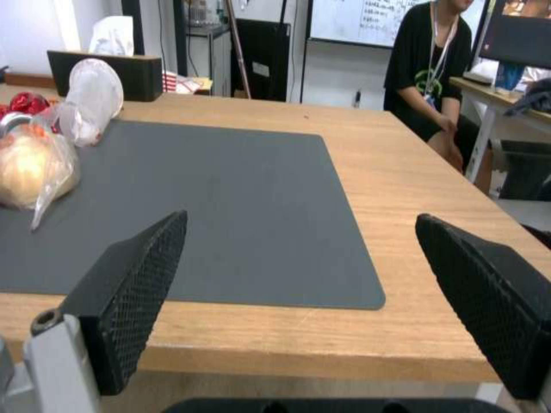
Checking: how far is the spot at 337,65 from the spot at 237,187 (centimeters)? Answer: 270.4 centimeters
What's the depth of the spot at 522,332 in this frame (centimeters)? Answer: 7.2 centimeters
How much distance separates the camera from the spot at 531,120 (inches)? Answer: 38.5 inches
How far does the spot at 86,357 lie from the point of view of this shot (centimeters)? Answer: 6.3 centimeters
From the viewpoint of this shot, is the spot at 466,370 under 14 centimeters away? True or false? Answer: False
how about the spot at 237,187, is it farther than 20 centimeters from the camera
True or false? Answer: True
